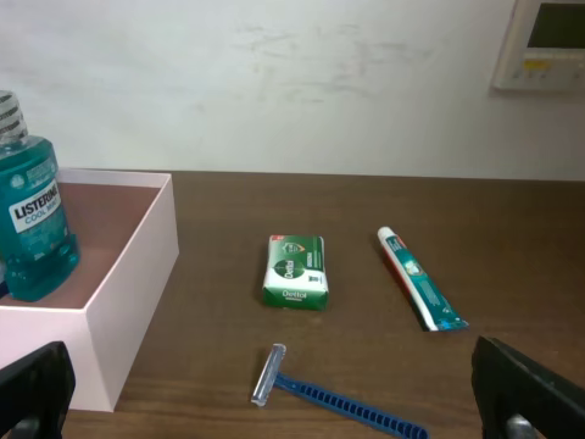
When the gripper slides sideways to push the teal mouthwash bottle at (10, 170), which side of the gripper trails, right or left, from the camera's view?
Options: right | left
Answer:
right
In the camera image, if the gripper moves a little to the left, is it moving away from or toward the teal mouthwash bottle at (10, 170)?
Options: away from | toward
Answer:
toward
